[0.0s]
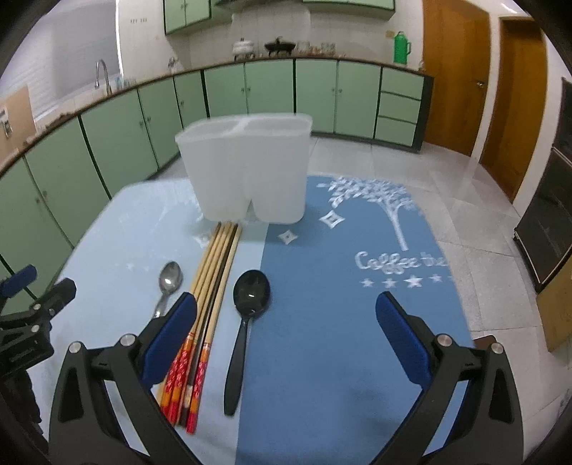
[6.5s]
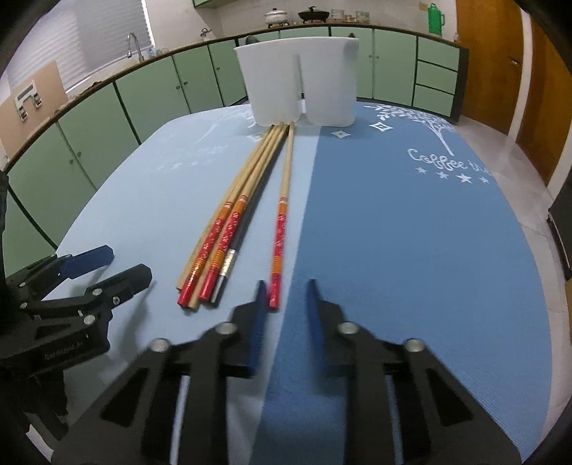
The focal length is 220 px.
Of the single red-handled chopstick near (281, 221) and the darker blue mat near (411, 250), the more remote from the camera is the single red-handled chopstick.
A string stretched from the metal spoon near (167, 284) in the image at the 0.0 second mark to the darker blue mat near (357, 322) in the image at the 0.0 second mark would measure 0.20 m.
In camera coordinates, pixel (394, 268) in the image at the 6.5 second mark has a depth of 0.13 m.
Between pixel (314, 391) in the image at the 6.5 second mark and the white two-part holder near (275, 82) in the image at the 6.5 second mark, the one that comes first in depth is pixel (314, 391) in the image at the 6.5 second mark.
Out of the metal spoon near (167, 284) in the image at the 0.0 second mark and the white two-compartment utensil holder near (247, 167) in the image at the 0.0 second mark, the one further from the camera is the white two-compartment utensil holder.
